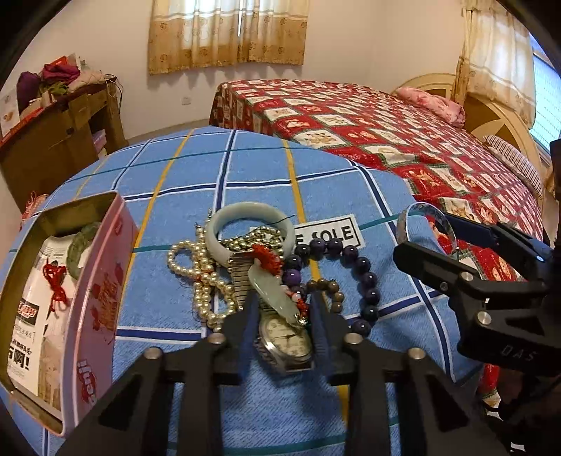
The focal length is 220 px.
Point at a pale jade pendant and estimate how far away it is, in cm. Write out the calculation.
Pixel: (267, 285)
Endpoints: (251, 265), (299, 327)
Apparent span = sqrt((299 - 251)^2 + (327 - 265)^2) = 78 px
Physical span: about 4.5 cm
Distance from the camera = focal length * physical span / apparent span = 220 * 4.5 / 78 = 12.7 cm
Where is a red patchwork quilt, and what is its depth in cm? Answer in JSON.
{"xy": [365, 125], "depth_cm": 43.9}
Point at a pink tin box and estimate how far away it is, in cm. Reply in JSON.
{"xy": [100, 277], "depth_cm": 10.8}
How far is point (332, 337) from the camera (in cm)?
7.9
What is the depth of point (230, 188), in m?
0.22
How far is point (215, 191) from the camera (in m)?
0.21
